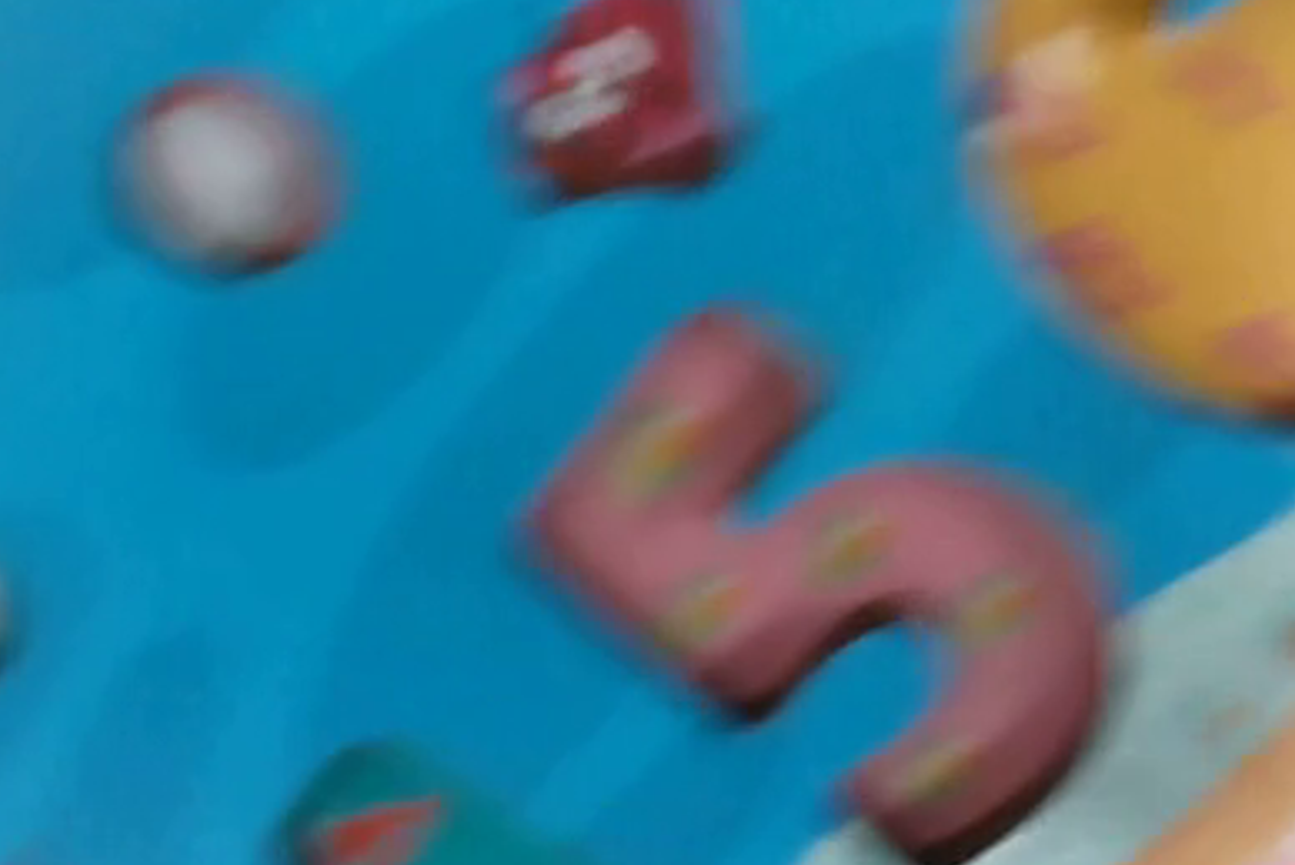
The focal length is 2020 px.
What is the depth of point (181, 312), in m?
0.120
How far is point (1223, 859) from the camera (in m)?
0.131
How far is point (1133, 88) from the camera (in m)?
0.114
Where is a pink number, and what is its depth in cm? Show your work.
Location: (926, 542)
Opposite edges: (619, 398), (1069, 759)
Apparent size = sqrt((1069 - 619)^2 + (759 - 398)^2) = 577 px
Physical size ≈ 3.7 cm
Distance = focal length * physical size / apparent size = 2020 * 3.7 / 577 = 13.0 cm
